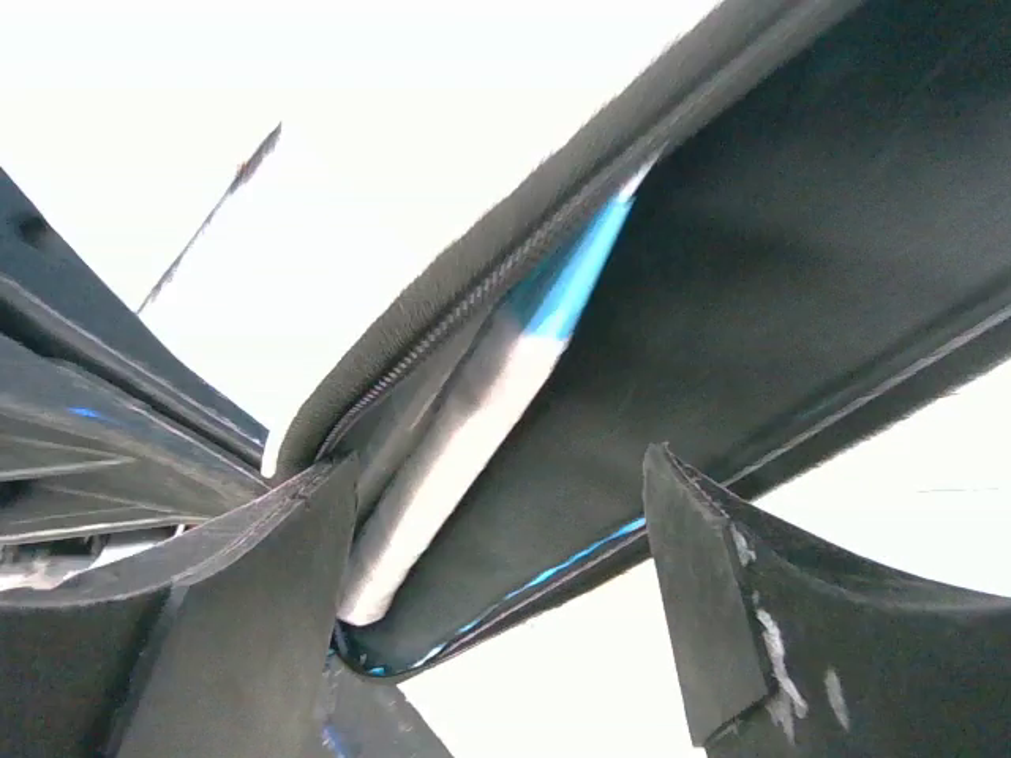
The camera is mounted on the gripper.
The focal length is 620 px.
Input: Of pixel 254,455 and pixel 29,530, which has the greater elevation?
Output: pixel 29,530
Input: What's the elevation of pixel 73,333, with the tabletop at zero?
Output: 165mm
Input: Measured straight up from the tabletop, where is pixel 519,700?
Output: 0mm
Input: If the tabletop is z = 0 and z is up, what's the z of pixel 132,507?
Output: 145mm
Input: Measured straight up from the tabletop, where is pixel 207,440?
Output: 139mm
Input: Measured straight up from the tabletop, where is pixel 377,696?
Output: 0mm
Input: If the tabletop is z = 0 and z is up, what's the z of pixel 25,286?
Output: 173mm
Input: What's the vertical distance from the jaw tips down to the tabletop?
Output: 89mm
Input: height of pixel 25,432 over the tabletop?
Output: 169mm
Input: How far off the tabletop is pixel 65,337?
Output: 166mm
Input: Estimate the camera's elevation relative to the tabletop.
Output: 202mm
